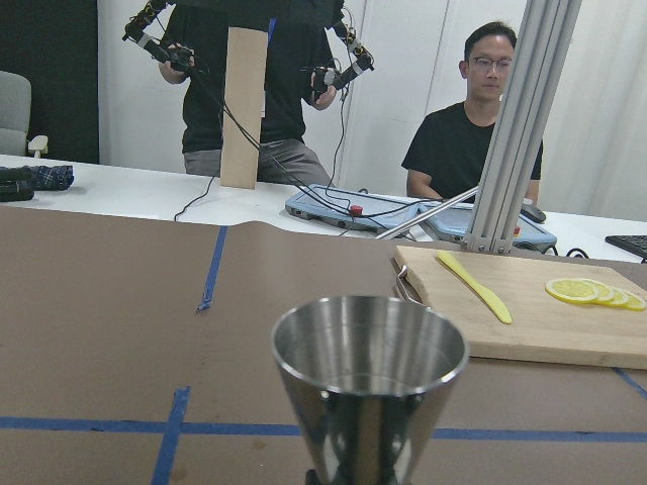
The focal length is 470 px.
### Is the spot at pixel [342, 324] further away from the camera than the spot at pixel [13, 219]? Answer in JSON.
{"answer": false}

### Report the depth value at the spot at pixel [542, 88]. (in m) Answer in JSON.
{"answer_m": 0.621}

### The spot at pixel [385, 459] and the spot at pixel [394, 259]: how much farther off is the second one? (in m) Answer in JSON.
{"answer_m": 0.513}

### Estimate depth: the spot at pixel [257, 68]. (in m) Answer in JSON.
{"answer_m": 1.168}

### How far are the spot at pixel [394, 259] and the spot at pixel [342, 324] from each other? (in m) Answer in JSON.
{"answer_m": 0.495}

